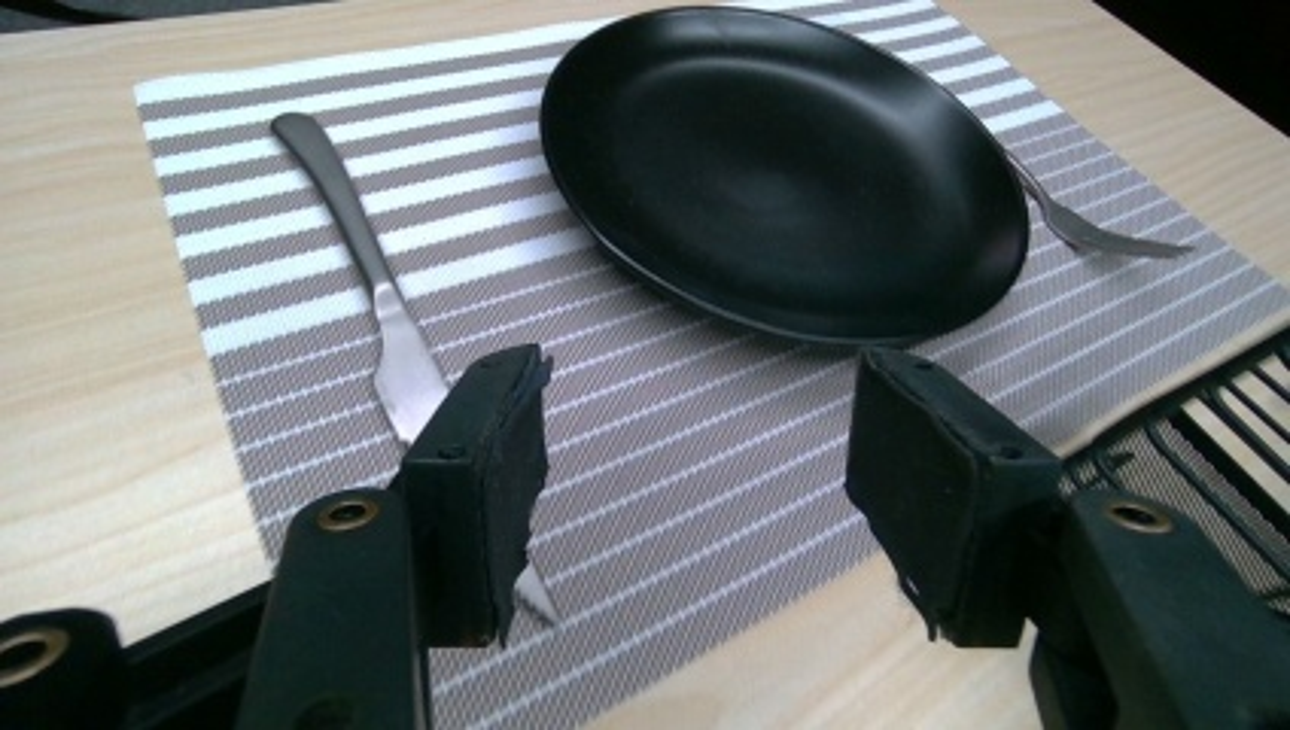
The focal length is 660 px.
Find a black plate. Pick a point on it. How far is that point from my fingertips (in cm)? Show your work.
Where the fingertips would meet: pixel (701, 409), depth ≈ 11.4 cm
Black plate: pixel (786, 168), depth ≈ 30.0 cm
Forward = object depth − fingertip depth = 30.0 − 11.4 = 18.6 cm
Right of the fingertips ≈ 5.5 cm
Down from the fingertips ≈ -9.7 cm
Distance = √(forward² + right² + down²) = √(18.6² + 5.5² + (-9.7)²) = 21.7 cm
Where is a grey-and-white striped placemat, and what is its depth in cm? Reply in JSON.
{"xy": [683, 442], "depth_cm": 22.3}
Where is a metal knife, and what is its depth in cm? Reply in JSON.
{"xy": [363, 260], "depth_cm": 24.0}
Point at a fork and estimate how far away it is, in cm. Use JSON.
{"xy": [1087, 229], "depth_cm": 31.8}
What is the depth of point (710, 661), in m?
0.186
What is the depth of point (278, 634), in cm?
5.5
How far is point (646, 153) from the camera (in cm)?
28.8
